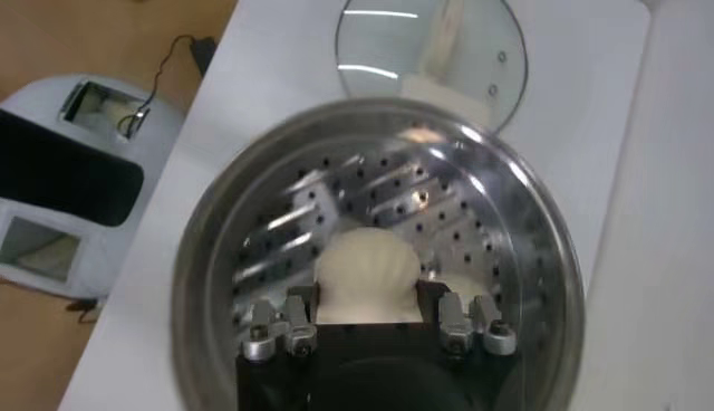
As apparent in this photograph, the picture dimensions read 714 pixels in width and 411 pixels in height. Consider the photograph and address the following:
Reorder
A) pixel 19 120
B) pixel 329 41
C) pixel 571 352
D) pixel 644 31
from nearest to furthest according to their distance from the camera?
1. pixel 571 352
2. pixel 329 41
3. pixel 644 31
4. pixel 19 120

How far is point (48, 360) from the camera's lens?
3.491ft

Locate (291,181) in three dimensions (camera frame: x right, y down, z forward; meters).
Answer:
(-0.061, -0.028, 0.330)

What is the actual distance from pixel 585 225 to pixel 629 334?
0.523 ft

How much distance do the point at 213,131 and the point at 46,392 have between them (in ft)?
3.644

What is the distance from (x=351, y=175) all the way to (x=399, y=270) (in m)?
0.126

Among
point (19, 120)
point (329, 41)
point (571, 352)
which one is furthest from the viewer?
point (19, 120)

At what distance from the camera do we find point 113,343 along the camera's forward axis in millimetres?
429

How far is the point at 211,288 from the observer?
287mm

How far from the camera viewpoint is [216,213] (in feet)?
0.921

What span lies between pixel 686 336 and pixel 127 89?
131.3cm

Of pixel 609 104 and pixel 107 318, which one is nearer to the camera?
pixel 107 318

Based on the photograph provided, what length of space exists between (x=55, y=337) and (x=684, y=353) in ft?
4.836

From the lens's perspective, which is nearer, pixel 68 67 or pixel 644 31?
pixel 644 31

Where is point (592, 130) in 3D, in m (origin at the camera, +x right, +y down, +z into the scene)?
(0.349, -0.123, 0.546)

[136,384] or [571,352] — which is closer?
[571,352]

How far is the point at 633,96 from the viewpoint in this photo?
56.2cm

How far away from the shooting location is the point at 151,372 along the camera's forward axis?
429 millimetres

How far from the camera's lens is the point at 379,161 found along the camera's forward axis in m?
0.341

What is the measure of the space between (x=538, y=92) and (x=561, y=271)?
0.371 meters

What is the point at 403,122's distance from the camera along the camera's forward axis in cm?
32.1

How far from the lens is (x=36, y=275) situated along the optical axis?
3.004 ft

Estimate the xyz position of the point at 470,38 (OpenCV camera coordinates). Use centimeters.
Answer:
(16.4, -25.8, 54.3)
